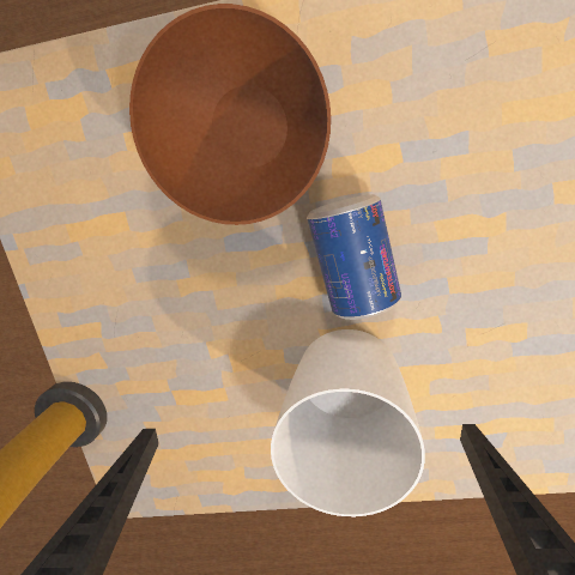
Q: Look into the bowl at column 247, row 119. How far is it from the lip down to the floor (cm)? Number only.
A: 7.6
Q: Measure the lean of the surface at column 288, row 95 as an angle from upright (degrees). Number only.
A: 45
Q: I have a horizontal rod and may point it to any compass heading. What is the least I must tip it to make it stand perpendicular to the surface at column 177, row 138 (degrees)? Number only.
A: 37
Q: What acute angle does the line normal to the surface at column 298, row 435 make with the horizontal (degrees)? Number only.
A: 3
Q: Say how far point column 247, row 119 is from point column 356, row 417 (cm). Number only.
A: 36.7
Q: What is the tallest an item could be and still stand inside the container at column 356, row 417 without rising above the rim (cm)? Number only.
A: 13.9
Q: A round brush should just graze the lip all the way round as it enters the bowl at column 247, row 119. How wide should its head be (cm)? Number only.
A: 16.9
